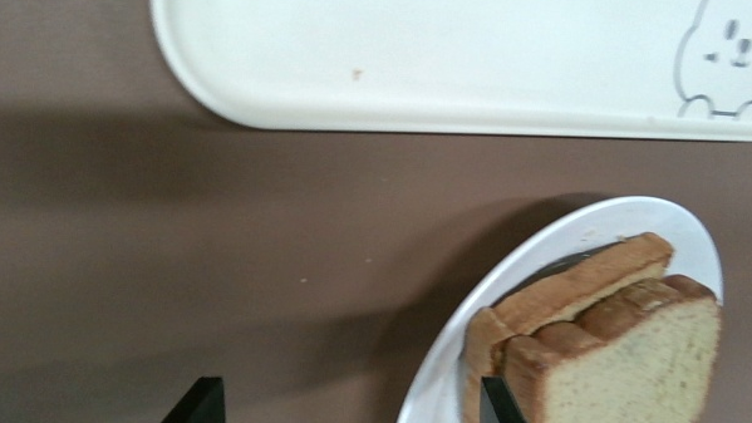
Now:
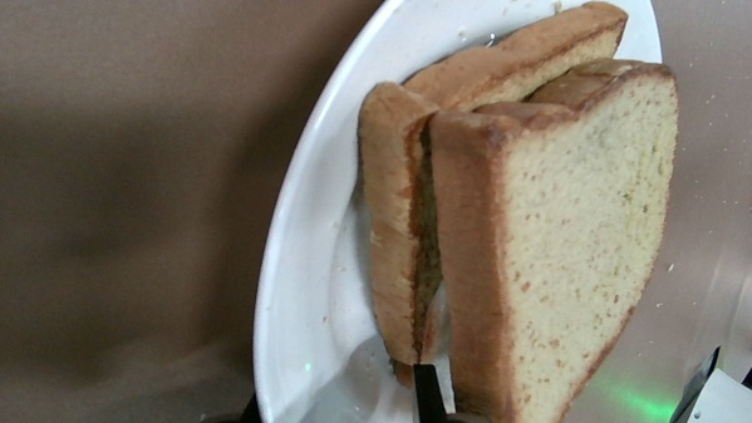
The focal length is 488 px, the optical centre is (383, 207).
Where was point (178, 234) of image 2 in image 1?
[352, 377]
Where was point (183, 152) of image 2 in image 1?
[362, 334]
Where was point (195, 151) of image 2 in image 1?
[368, 333]
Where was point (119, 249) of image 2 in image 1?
[321, 385]
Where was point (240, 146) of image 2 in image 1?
[393, 328]
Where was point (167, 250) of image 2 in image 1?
[345, 386]
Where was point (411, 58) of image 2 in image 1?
[505, 288]
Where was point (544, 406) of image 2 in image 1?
out of view
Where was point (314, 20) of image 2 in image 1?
[447, 254]
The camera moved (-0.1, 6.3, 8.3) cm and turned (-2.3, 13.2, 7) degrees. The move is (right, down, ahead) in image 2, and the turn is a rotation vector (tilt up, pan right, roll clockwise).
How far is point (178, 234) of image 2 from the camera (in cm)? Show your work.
Match in image 1: (352, 377)
Lens distortion: small
With the camera's turn undone = (352, 377) rotated by (2.3, -13.2, -7) degrees = (258, 371)
Parallax in y = 371 - 234 = 137 px
Pixels from centre = 371 - 207 = 164 px
Depth = (focal length * move down - pixels from centre * move ahead) / parallax = (488 * 6.3 - 164 * 8.3) / 137 = (3074.4 - 1361.2) / 137 = 1713.2 / 137 = 12.5 cm
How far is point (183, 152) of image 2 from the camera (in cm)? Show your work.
Match in image 1: (362, 334)
Lens distortion: small
With the camera's turn undone = (362, 334) rotated by (2.3, -13.2, -7) degrees = (262, 326)
Parallax in y = 326 - 152 = 174 px
Pixels from centre = 326 - 207 = 119 px
Depth = (focal length * move down - pixels from centre * move ahead) / parallax = (488 * 6.3 - 119 * 8.3) / 174 = (3074.4 - 987.7) / 174 = 2086.7 / 174 = 12.0 cm
